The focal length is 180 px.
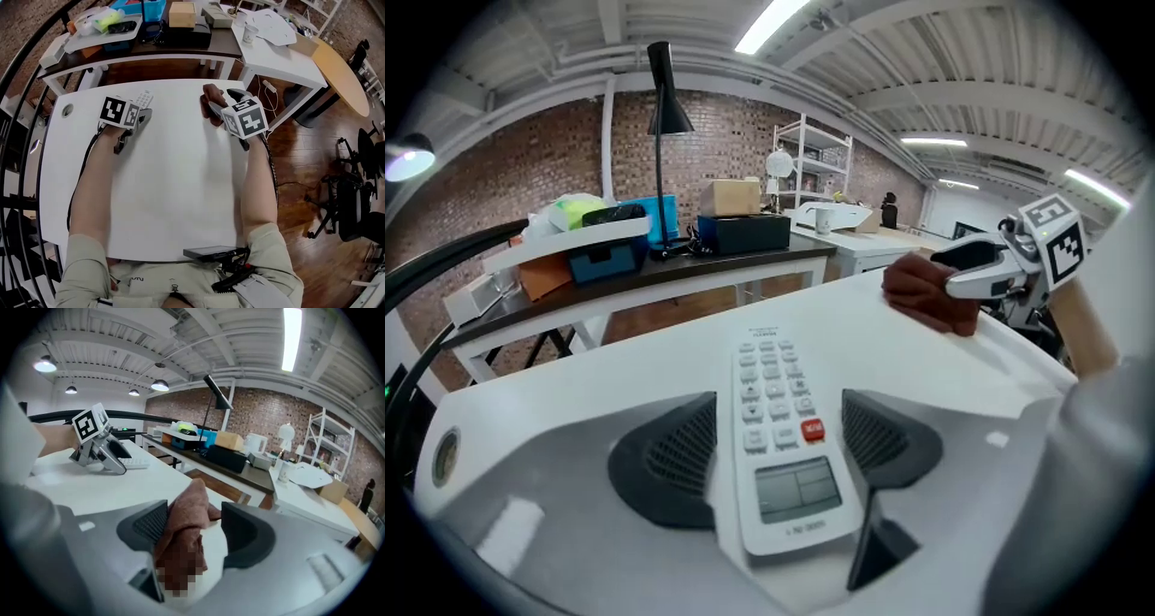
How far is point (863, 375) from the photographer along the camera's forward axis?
0.127 meters

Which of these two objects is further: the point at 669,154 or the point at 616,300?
the point at 669,154

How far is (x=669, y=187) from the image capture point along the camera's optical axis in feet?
5.858

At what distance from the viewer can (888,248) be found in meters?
0.601

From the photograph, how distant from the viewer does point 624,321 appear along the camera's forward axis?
133.1 centimetres

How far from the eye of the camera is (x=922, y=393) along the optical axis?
4.31 inches

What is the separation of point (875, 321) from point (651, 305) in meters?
1.925

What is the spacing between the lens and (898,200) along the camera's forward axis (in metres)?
4.196

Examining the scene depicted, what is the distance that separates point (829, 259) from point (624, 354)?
588mm

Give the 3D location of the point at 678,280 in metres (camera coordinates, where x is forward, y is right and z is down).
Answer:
(0.347, -0.199, -0.047)

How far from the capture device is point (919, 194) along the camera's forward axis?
4671 mm

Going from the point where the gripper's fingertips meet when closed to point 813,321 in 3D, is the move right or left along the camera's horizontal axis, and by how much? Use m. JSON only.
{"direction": "right", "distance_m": 0.031}

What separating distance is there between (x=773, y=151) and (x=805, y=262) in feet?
8.324

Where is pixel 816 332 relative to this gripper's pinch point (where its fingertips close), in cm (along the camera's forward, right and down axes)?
(6.1, 3.3, -2.6)

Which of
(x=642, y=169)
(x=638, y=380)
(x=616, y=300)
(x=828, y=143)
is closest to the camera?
(x=638, y=380)

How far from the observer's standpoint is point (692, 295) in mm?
1769

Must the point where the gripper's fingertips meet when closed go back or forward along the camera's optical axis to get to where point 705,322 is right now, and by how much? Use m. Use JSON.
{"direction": "forward", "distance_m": 0.065}

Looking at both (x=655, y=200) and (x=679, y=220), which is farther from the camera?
(x=679, y=220)

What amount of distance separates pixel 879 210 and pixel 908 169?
5484 millimetres

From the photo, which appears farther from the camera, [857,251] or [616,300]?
[857,251]

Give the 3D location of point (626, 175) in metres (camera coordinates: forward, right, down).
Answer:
(1.463, -1.680, -1.444)

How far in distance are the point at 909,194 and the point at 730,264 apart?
264.20 inches

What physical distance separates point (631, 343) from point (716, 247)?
1.010ft

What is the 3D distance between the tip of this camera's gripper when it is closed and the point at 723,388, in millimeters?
43

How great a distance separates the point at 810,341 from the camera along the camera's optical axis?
0.160 m

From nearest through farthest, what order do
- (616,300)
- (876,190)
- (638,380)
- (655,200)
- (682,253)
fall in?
(638,380)
(616,300)
(682,253)
(655,200)
(876,190)

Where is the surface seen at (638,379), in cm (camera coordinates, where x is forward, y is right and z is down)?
(11.1, -10.0, 5.6)
